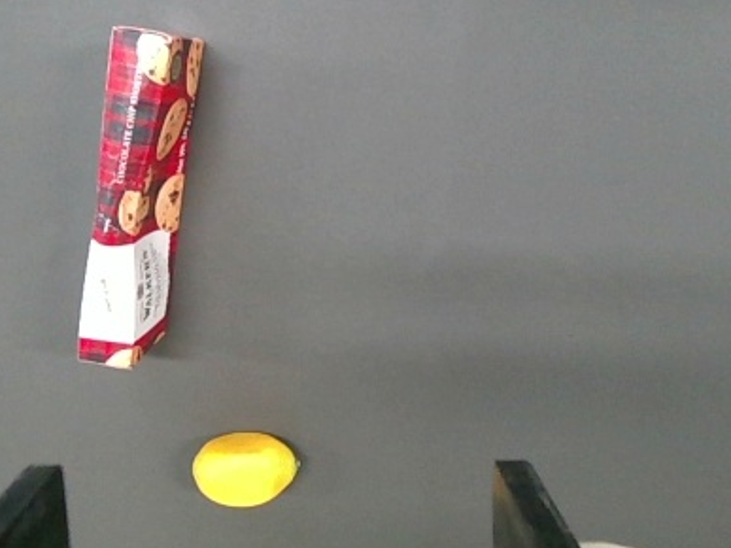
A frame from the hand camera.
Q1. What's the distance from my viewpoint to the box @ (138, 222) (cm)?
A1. 49.0 centimeters from the camera.

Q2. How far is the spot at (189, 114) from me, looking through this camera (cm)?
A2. Depth: 52.4 centimeters.

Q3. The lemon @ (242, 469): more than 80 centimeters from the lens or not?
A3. no

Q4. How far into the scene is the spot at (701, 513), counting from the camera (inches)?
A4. Close to 25.9 inches.

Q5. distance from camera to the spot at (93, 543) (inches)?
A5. Around 25.2 inches.

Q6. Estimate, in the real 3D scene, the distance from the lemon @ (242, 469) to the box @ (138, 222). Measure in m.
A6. I get 0.213 meters.

